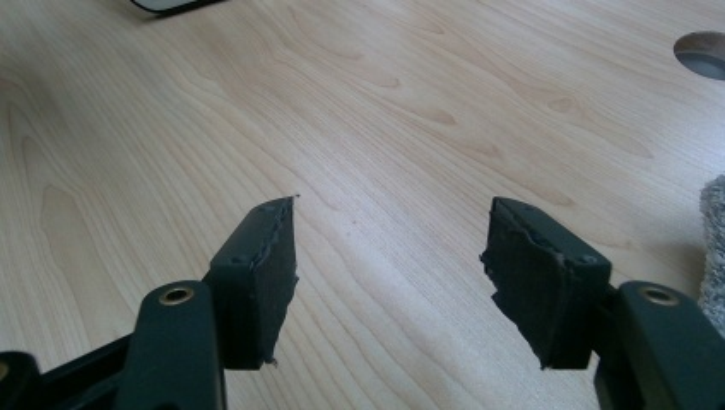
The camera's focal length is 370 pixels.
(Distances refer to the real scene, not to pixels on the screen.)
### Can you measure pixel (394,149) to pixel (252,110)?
approximately 10.6 cm

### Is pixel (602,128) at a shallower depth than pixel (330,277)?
no

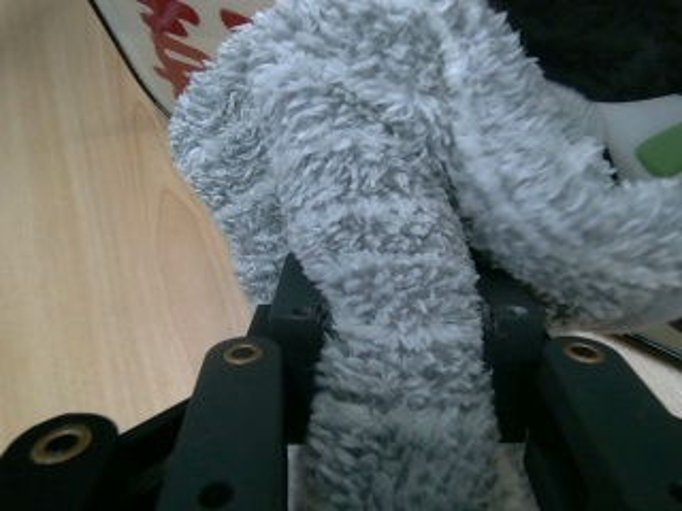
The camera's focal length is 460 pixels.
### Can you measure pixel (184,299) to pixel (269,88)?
approximately 11.5 cm

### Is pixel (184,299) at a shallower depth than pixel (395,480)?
no

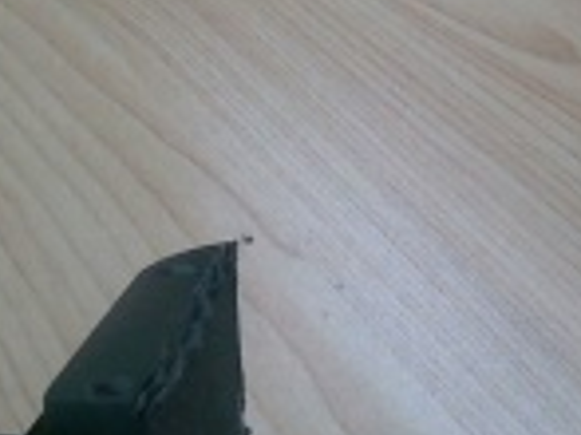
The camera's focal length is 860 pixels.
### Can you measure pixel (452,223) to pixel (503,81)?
approximately 4.7 cm

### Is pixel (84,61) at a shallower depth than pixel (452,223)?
no

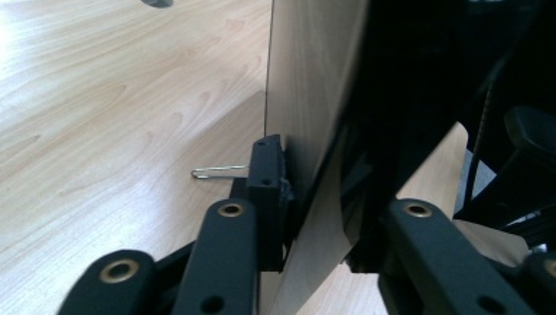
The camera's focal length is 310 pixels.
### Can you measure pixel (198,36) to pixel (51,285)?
approximately 33.2 cm

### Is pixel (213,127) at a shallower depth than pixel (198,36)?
yes

